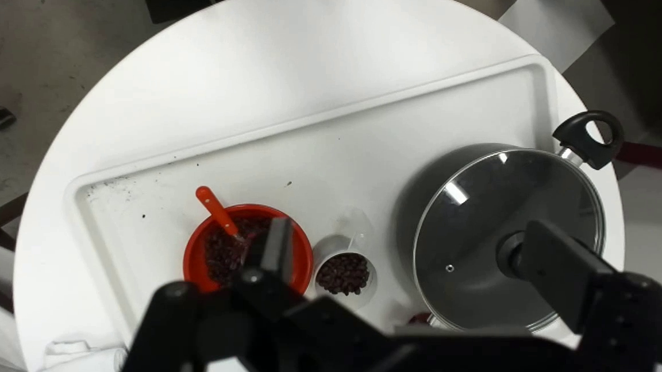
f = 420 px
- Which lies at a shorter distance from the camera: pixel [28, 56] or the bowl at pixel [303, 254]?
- Closer: the bowl at pixel [303, 254]
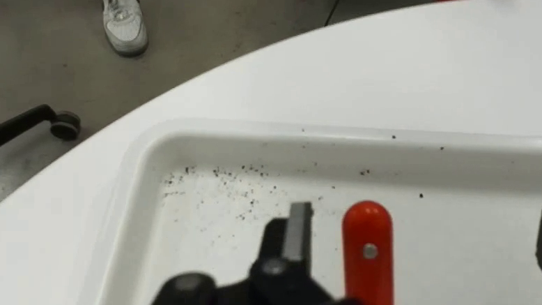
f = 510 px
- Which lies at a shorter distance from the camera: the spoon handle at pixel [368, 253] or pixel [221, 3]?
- Closer: the spoon handle at pixel [368, 253]
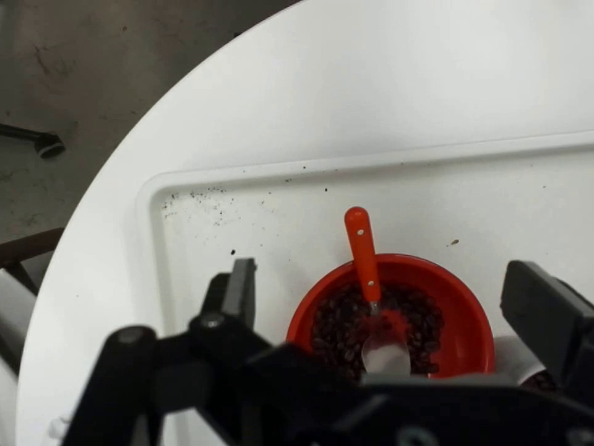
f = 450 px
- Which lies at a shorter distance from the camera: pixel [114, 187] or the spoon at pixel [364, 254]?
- Closer: the spoon at pixel [364, 254]
